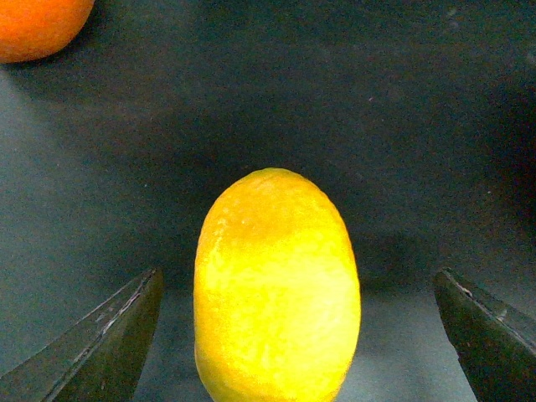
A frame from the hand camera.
Horizontal direction for moving the orange at x=38, y=25 to the lemon at x=276, y=289? (left/right)
A. right
B. left
A
With respect to the camera, is the lemon at x=276, y=289 moved farther or closer when it's brought to the orange at x=38, y=25?
A. closer
B. farther
B
For the lemon at x=276, y=289 to reach the orange at x=38, y=25, which vertical direction in the image does it need to move?
A. down
B. up
B
